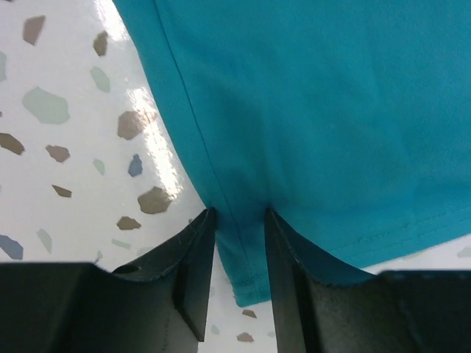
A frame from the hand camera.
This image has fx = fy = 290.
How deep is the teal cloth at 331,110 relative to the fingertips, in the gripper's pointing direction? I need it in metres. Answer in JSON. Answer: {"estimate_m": 0.028}
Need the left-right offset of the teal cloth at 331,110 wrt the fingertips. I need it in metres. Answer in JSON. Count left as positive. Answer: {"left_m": -0.043}
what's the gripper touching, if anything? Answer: The fingertips look to be pinching or touching a teal cloth.
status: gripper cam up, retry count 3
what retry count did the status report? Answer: The status reported a retry count of 3.
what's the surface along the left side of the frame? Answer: It's a shiny white surface with grey and brown terrazzo-style speckles.
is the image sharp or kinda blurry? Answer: It's a bit soft and blurry overall.
